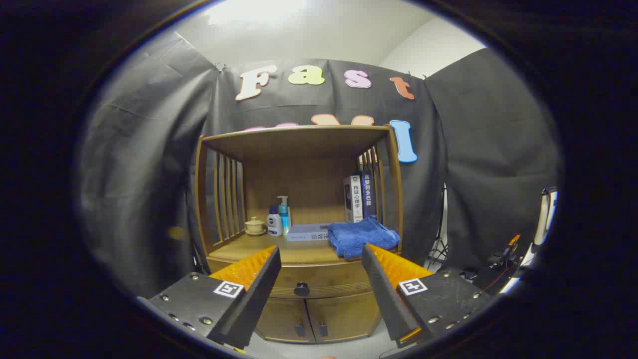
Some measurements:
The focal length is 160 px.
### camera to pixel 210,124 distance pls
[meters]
Around 0.71 meters.

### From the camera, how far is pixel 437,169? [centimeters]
87 centimeters.

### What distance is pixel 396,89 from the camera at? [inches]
Approximately 36 inches.

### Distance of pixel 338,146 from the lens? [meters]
About 0.58 meters from the camera.

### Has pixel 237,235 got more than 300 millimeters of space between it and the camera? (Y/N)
Y

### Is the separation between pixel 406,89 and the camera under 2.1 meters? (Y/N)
Y

